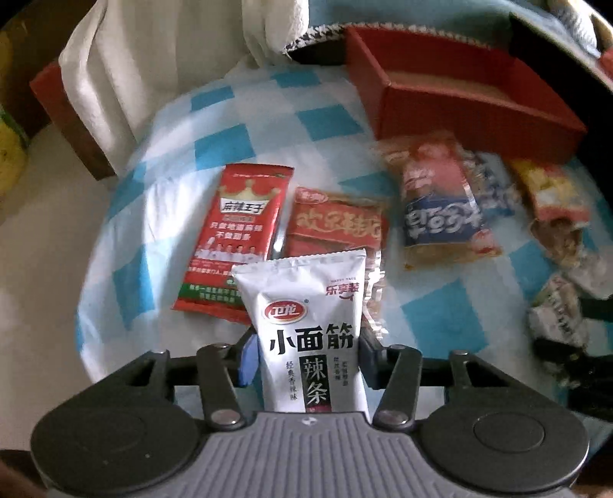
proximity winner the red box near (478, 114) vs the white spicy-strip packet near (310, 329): white spicy-strip packet
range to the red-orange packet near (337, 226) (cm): 19.8
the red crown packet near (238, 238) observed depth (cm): 19.5
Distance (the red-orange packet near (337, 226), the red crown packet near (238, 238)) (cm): 7.0
